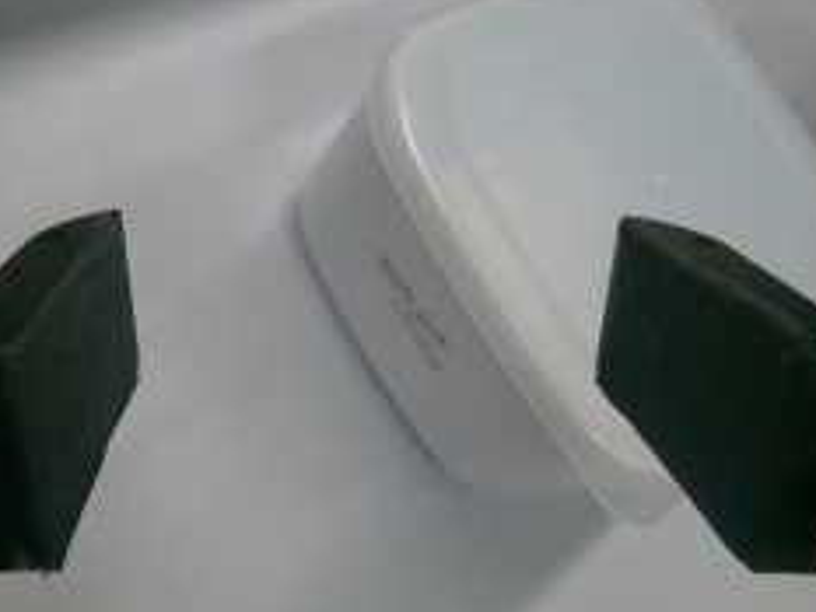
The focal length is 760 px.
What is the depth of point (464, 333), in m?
0.160
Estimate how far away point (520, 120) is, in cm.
16.3
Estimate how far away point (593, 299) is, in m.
0.156
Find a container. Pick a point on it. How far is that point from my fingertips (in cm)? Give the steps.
Where the fingertips would meet: at (352, 254), depth ~ 10.8 cm
Container: at (593, 218), depth ~ 16.3 cm
Forward = object depth - fingertip depth = 16.3 - 10.8 = 5.5 cm
Right of the fingertips ~ 5.4 cm
Down from the fingertips ~ -1.0 cm
Total distance = sqrt(forward**2 + right**2 + down**2) = sqrt(5.5**2 + 5.4**2 + (-1.0)**2) = 7.8 cm
